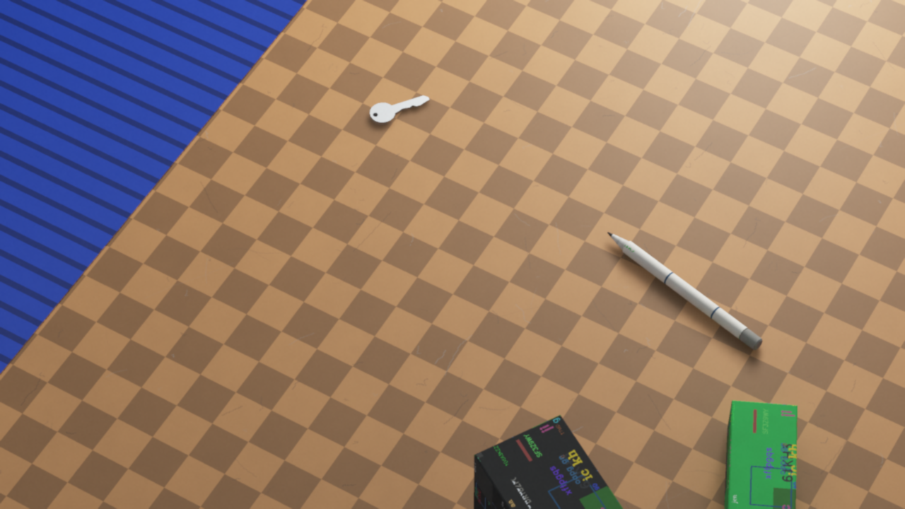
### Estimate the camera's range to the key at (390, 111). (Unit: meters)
Around 1.94 m

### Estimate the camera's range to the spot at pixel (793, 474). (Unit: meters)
Around 1.70 m

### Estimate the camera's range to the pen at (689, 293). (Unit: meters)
Around 1.83 m

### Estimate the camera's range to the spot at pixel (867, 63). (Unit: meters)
Around 1.97 m

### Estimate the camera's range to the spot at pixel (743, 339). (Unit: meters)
Around 1.81 m

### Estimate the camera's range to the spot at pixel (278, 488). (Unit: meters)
Around 1.75 m

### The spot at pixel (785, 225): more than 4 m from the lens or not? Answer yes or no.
No

